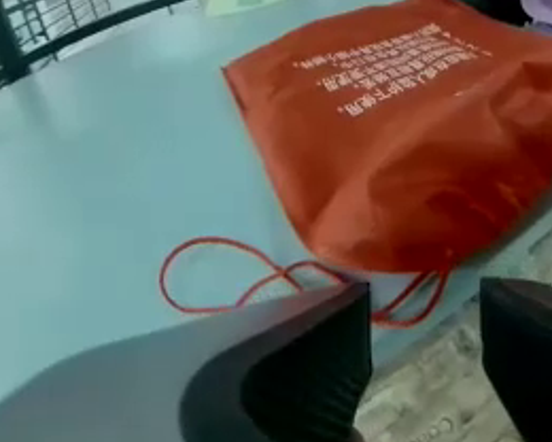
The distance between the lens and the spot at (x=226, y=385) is 0.06 m.
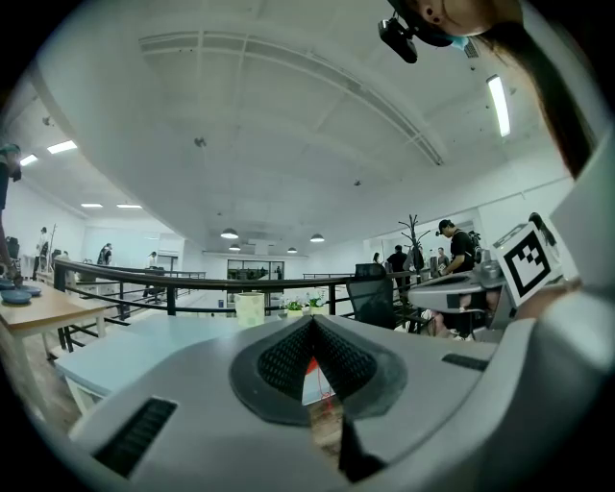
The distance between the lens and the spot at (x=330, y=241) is 5.81 m.
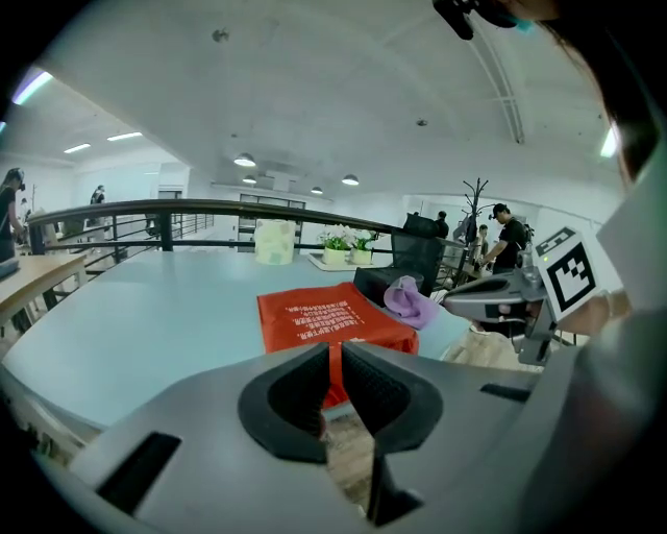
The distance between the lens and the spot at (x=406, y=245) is 1.21 m.
